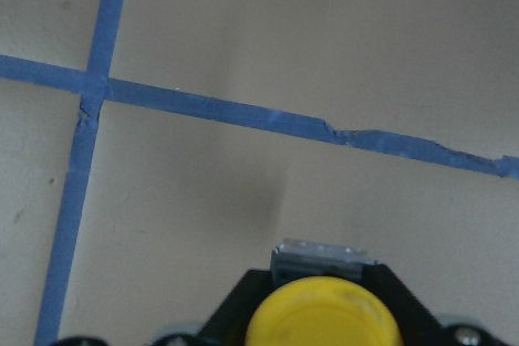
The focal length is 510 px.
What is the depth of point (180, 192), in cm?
23.0
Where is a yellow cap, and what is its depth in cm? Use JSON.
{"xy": [320, 324], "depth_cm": 12.1}
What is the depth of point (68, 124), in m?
0.228
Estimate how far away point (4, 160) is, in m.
0.228
